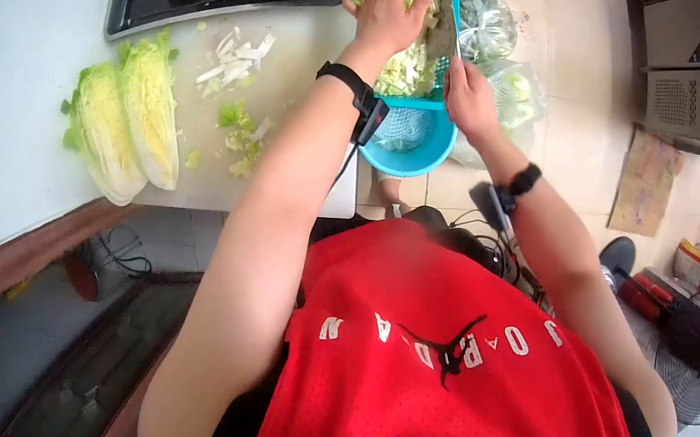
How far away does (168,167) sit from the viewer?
50.7 centimetres

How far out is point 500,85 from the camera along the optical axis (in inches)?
38.72

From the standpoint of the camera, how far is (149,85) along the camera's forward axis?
454mm

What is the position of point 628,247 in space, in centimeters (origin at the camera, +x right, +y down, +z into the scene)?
(180.8, 24.3, 140.8)

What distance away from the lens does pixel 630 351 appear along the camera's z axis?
0.201 meters

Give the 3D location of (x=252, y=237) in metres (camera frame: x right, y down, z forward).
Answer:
(-0.082, 0.017, 0.252)

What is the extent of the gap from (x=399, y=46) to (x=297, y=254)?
0.293 meters

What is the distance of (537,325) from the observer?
0.225 meters

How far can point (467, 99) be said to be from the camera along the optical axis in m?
0.372

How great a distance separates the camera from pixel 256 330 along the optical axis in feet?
0.693

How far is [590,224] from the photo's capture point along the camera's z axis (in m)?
1.454

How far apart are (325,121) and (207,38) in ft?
1.286

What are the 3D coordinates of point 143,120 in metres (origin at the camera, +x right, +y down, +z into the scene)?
(-0.395, -0.175, 0.469)

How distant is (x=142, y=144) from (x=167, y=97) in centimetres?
10.6

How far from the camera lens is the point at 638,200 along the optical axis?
1269mm

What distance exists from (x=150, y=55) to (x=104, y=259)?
205.6 cm

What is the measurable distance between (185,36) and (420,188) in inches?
46.49

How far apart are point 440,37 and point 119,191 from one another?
2.274ft
